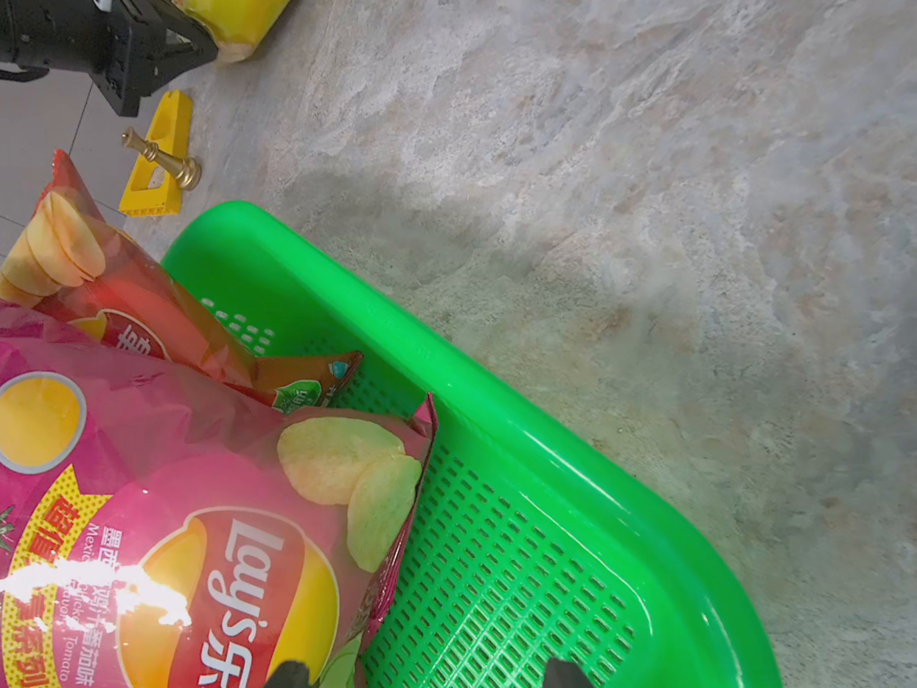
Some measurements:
(1) The gripper needs to line up with the green basket near x=551, y=562; what side-to-side move does that take (inches)? Leave out the unit. Positive means right.
Solution: 2.5
(2) How far forward, along the gripper's axis, is the green basket near x=551, y=562 from the tips of the jaws (inches)? Leave out the unit.
Solution: 5.1
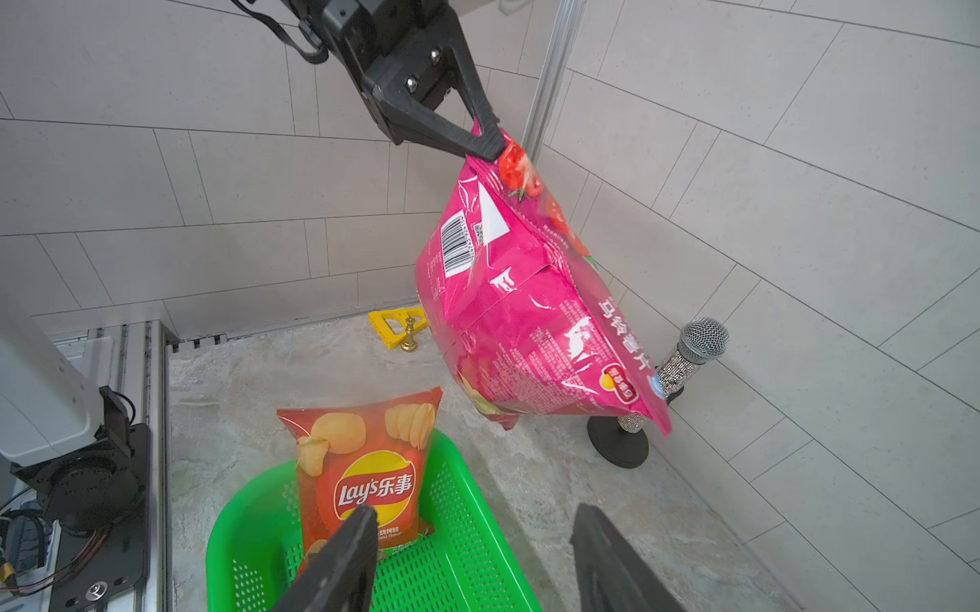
(3) The gripper needs to line up with the green basket near x=457, y=570; what side-to-side move does that take (inches)? Leave out the unit. Use signs: + is right.
Solution: -0.9
(4) How far forward, along the gripper's axis, is the green basket near x=457, y=570 from the tips of the jaws (inches)? Leave out the unit.
Solution: 7.6
